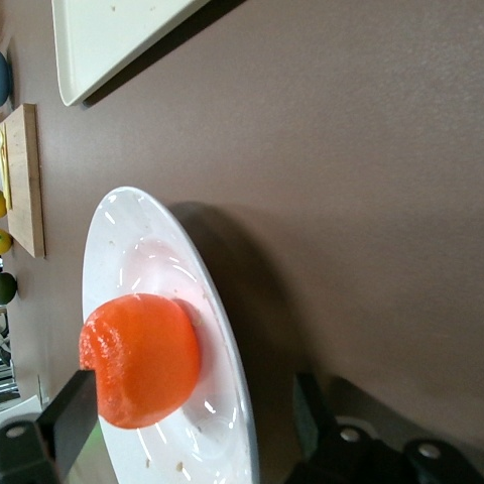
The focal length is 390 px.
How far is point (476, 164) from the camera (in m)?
0.105
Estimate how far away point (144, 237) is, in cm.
24.4
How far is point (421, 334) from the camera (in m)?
0.122
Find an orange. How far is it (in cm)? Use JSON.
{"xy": [138, 345], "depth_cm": 19.9}
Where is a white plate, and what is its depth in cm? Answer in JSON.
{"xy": [138, 251], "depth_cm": 26.1}
